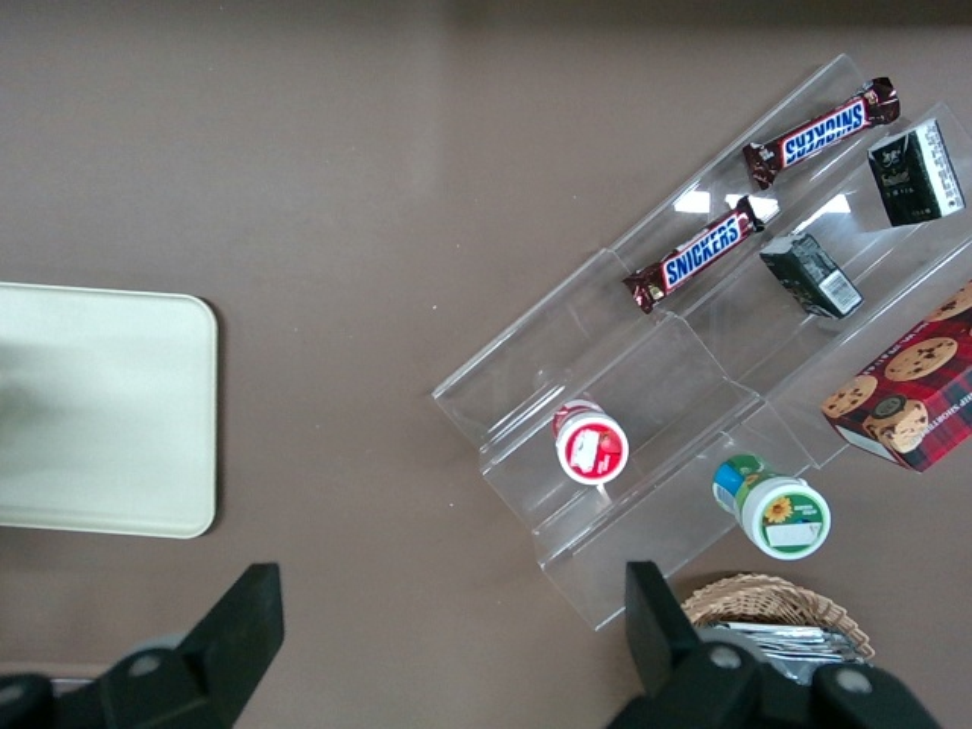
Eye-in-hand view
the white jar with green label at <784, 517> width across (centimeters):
5
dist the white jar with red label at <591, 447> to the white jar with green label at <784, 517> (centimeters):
12
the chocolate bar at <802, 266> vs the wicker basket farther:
wicker basket
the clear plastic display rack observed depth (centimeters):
60
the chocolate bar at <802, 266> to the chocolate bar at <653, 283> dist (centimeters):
12
